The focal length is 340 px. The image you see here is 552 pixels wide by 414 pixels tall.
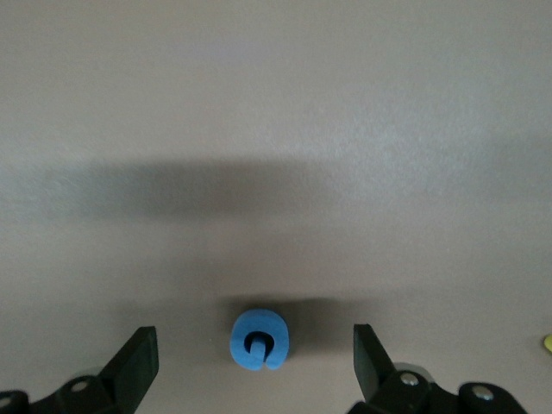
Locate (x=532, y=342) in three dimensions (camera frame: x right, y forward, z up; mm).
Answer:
(137, 178, -72)

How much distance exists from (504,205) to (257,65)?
0.147 metres

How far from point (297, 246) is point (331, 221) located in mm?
22

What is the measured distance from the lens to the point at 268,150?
17.3 centimetres

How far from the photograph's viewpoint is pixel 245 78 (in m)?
0.170

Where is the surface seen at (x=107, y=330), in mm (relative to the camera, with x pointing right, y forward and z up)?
(-95, 185, -69)

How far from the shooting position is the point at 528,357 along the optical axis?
0.179 m

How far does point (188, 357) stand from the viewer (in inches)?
7.31

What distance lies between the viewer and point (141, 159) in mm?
175

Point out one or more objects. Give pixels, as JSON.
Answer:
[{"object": "yellow letter", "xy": [548, 343]}]

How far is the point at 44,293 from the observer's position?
0.605 feet

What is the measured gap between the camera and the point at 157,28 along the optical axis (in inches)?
6.64

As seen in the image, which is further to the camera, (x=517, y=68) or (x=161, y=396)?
(x=161, y=396)

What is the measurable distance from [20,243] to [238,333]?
0.130m

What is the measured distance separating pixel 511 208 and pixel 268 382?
160 mm

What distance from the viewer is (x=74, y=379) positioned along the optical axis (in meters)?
0.104
